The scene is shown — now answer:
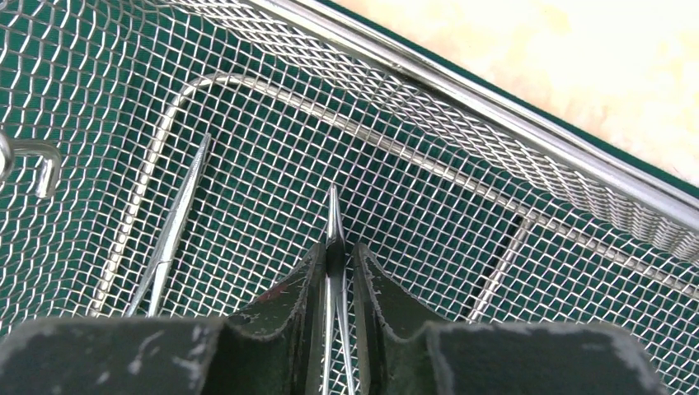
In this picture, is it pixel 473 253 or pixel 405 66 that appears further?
pixel 473 253

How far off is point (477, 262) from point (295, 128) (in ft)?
0.32

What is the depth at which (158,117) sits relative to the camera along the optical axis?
0.471ft

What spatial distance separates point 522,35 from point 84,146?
17.6 centimetres

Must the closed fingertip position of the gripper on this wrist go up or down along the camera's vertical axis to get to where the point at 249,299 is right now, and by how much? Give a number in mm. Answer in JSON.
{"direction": "down", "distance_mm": 24}

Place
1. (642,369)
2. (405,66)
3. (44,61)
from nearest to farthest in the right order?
(642,369), (405,66), (44,61)

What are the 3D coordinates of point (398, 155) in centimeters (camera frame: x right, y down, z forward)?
(2.0, -1.8, 14.7)

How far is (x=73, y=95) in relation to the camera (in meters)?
0.12

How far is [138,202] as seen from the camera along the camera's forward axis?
150 mm

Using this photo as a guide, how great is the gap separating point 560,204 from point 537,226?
0.01m

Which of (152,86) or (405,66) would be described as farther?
(152,86)

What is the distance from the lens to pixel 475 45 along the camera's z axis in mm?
143

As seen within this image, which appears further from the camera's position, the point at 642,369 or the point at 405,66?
the point at 405,66

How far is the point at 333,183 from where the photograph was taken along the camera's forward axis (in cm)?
14.7

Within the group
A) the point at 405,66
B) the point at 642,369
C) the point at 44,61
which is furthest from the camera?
the point at 44,61

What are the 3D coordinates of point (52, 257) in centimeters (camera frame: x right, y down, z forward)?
(-12.1, 2.4, 14.3)

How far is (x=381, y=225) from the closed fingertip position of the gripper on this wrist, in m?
0.02

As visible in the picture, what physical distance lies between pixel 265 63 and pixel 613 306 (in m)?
0.18

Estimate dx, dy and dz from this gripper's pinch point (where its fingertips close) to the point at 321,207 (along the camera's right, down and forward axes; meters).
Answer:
(-0.008, -0.017, 0.001)

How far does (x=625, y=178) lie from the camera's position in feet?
0.28

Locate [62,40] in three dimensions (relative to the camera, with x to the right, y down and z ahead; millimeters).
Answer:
(-87, -48, 107)

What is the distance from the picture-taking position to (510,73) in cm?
14.5

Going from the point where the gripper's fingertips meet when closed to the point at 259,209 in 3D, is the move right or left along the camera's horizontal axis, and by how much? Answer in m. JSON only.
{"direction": "left", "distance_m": 0.034}

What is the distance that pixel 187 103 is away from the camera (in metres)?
0.14

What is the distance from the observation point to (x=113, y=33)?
4.78 inches

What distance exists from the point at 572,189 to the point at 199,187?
142mm

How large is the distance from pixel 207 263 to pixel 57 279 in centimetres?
6.3
